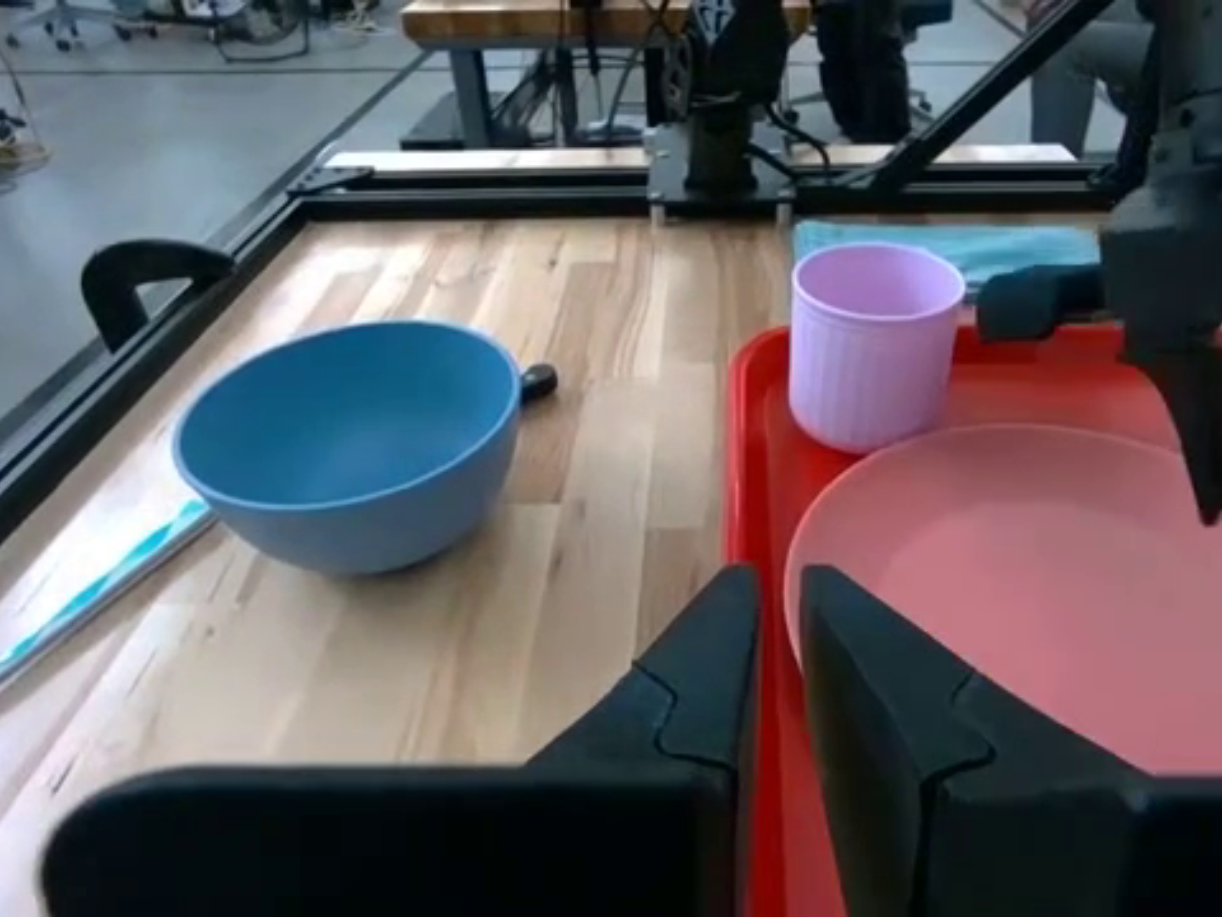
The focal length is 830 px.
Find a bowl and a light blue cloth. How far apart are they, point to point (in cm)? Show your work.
Bowl: at (347, 436), depth ≈ 43.6 cm
Light blue cloth: at (989, 250), depth ≈ 62.9 cm
Offset in the image plane ≈ 43.2 cm
Depth offset = 62.9 - 43.6 = 19.3 cm
Straight-line distance = √(offset in the image plane² + depth offset²) = √(43.2² + 19.3²) = 47.3 cm
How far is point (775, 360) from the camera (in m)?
0.508
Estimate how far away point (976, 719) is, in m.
0.065
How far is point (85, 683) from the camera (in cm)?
34.2
